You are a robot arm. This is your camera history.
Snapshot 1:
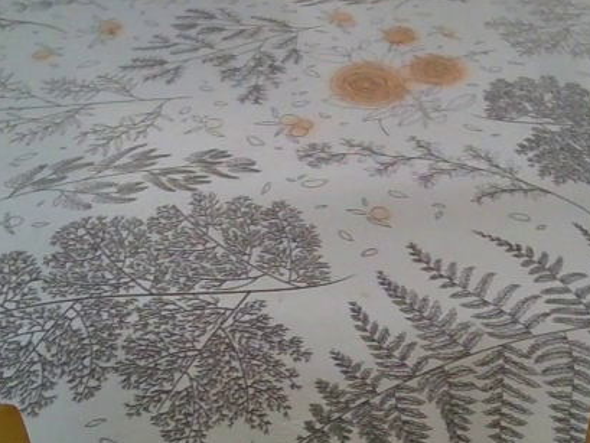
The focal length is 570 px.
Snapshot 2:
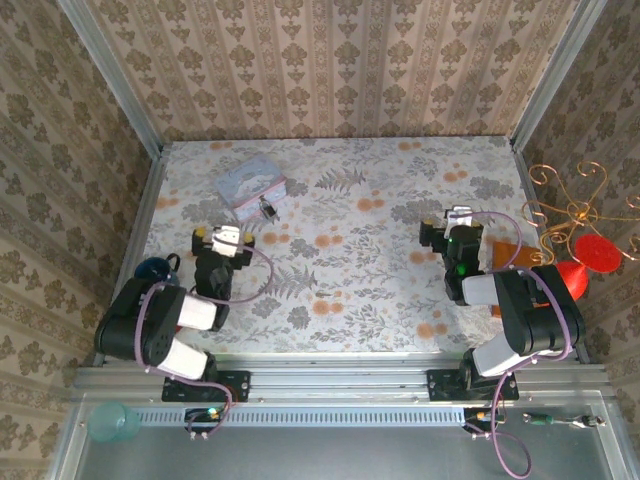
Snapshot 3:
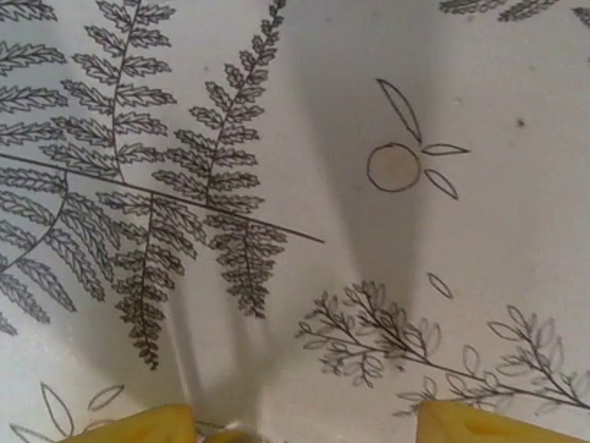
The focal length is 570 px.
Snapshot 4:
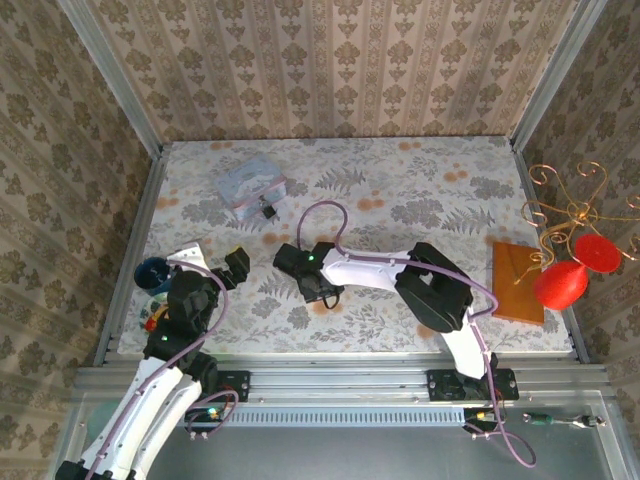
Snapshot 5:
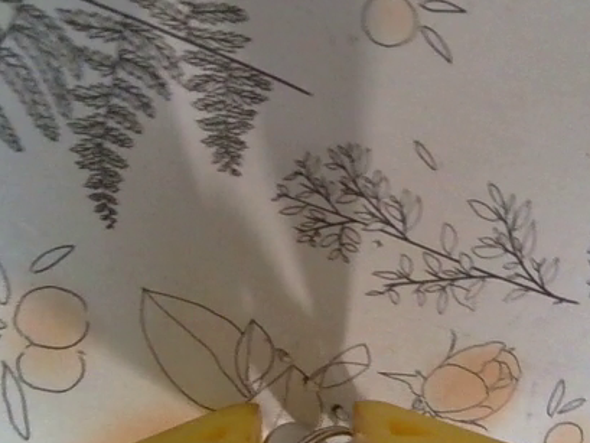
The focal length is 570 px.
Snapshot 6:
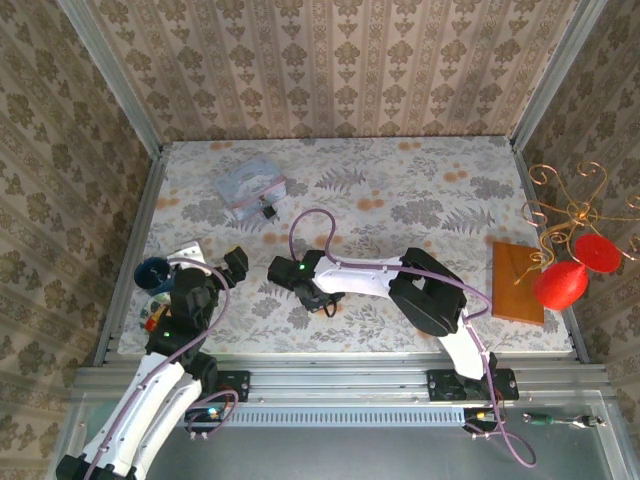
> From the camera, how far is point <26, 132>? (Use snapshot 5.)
0.077 metres.
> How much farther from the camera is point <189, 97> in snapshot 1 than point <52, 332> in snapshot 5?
0.203 metres.
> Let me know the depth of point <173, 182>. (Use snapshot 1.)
0.245 metres.
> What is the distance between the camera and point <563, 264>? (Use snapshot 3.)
0.094 metres.
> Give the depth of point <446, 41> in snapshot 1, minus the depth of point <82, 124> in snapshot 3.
0.246 metres.
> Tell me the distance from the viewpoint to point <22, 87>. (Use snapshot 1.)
0.289 metres.
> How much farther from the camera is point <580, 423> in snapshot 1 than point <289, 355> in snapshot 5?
0.083 metres.
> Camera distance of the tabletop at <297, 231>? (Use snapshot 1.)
0.228 metres.
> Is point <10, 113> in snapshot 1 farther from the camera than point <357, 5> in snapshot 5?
Yes.
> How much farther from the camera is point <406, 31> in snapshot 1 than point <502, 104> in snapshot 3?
0.250 metres.
